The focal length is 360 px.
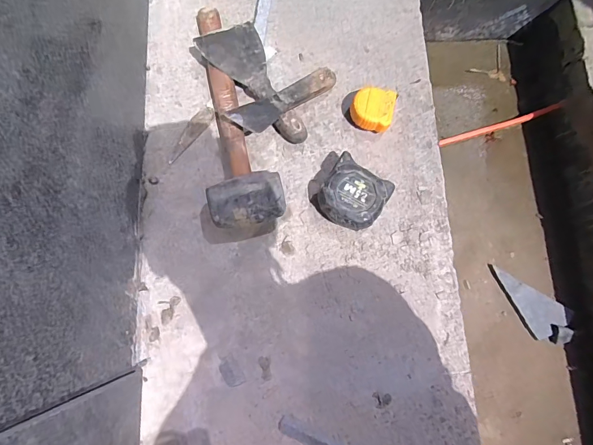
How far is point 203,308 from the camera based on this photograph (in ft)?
1.57

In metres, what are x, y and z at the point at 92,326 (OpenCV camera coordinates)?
(-0.206, 0.105, 0.368)

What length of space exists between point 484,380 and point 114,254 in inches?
46.51

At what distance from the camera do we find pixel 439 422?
17.83 inches

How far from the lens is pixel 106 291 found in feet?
1.31

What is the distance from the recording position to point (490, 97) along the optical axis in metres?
1.37

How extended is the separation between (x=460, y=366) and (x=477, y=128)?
1107 mm

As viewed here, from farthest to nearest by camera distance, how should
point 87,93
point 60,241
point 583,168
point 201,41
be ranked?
point 583,168
point 201,41
point 87,93
point 60,241

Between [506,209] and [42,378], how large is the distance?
1.35 meters

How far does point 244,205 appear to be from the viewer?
0.45 m

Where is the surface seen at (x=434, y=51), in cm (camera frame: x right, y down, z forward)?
(53.0, -65.6, 139.8)

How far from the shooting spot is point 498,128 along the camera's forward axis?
4.360 ft

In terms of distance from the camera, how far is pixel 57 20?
1.102 feet

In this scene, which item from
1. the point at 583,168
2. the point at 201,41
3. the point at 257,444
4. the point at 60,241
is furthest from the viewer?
the point at 583,168

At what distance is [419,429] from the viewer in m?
0.45

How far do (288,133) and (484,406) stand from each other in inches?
43.69

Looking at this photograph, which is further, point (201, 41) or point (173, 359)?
point (201, 41)

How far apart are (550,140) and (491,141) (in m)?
0.18

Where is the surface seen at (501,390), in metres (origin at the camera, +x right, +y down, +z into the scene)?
(0.641, 0.525, 1.141)

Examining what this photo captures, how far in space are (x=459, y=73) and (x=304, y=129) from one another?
3.765 feet

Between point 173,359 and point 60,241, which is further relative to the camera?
point 173,359

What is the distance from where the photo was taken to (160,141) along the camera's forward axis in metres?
0.53
